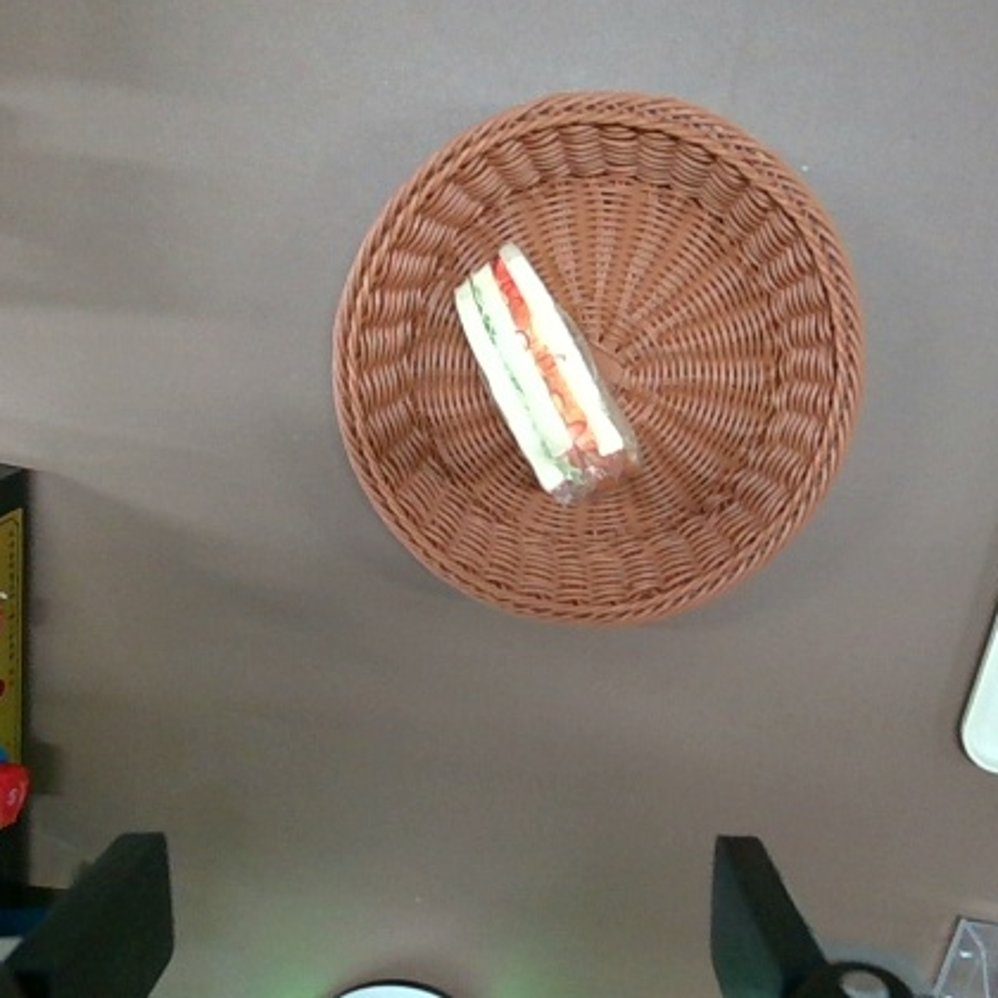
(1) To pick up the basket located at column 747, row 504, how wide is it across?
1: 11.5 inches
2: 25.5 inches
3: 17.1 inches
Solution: 1
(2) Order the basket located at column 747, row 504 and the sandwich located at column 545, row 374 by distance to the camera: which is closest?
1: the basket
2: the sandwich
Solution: 2
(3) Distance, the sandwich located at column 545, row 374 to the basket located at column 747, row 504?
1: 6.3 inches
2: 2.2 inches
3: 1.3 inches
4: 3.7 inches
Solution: 1
